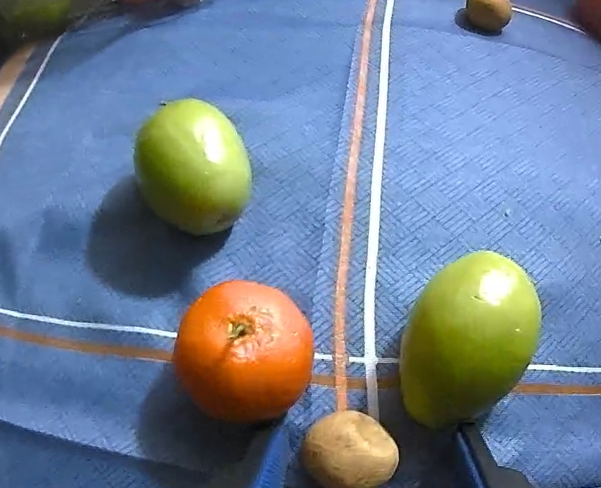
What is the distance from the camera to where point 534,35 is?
0.202 meters

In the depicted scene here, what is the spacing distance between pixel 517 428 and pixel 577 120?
0.151 m

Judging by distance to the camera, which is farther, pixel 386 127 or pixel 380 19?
pixel 380 19

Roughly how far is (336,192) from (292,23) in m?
0.112

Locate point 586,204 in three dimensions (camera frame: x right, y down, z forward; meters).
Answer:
(0.118, -0.021, 0.149)

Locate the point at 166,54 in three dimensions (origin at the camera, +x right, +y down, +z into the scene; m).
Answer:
(-0.071, -0.100, 0.198)

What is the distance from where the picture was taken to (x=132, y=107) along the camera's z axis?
18.2cm

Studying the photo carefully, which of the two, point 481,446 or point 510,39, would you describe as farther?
point 510,39

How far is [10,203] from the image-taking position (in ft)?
0.538

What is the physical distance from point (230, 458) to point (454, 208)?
4.59 inches

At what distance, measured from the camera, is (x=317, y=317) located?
0.134 m

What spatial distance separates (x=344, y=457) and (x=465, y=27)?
220 millimetres

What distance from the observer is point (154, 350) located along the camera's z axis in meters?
0.131

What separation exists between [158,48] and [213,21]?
3.3cm

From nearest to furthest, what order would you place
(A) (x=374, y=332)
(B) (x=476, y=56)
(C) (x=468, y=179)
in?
(A) (x=374, y=332) < (C) (x=468, y=179) < (B) (x=476, y=56)

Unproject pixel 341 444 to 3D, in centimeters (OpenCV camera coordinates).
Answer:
(1.0, 5.1, 9.9)

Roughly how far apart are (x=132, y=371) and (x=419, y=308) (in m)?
0.094

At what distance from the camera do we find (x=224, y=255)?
14.6cm

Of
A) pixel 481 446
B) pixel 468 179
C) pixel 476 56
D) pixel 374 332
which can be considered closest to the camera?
pixel 481 446

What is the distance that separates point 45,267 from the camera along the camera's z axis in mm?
148

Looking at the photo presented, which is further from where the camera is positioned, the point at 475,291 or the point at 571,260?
the point at 571,260

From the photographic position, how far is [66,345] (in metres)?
0.133

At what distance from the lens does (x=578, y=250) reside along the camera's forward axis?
5.51 inches
